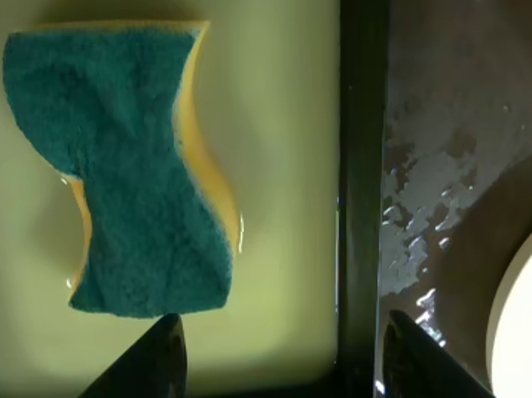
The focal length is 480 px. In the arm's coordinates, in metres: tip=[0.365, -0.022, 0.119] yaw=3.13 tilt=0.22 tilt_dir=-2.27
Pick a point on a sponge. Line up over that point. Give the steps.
Sponge: at (97, 76)
Spot straight below the gripper: (245, 164)
Gap right in the picture ≈ -0.052 m
Gap up in the picture ≈ 0.041 m
Picture right, in the arm's axes = (cos(yaw), sin(yaw)) = (cos(3.13), sin(3.13)) = (-1.000, 0.012)
Picture up, in the arm's axes = (-sin(yaw), cos(yaw)) = (-0.012, -1.000)
Move = gap right × picture right + gap up × picture up = -0.052 × (-1.000, 0.012) + 0.041 × (-0.012, -1.000) = (0.052, -0.042) m
Target = tip + move = (0.365, -0.022) + (0.052, -0.042) = (0.417, -0.064) m
Distance to move = √(0.052² + (-0.042)²) = 0.067 m
Already lined up (within 0.02 m)? 0.067 ≥ 0.02, so no
